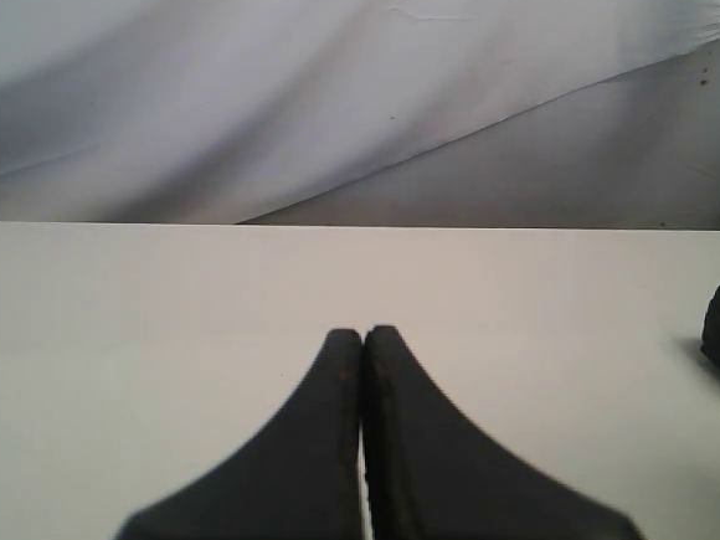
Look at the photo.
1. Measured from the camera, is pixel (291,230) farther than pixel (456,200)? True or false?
False
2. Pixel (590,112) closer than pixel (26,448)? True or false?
False
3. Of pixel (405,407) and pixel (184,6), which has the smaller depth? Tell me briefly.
I'd say pixel (405,407).
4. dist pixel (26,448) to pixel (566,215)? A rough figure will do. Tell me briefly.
approx 0.88 m
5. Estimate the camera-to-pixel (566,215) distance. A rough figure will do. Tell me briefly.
That's 1.03 m.
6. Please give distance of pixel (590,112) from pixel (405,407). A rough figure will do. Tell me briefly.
About 0.96 m, straight-line.
